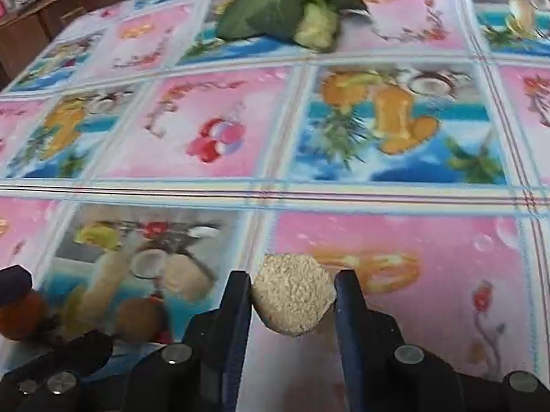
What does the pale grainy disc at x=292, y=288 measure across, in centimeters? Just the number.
2.5

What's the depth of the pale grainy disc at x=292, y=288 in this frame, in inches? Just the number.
4.6

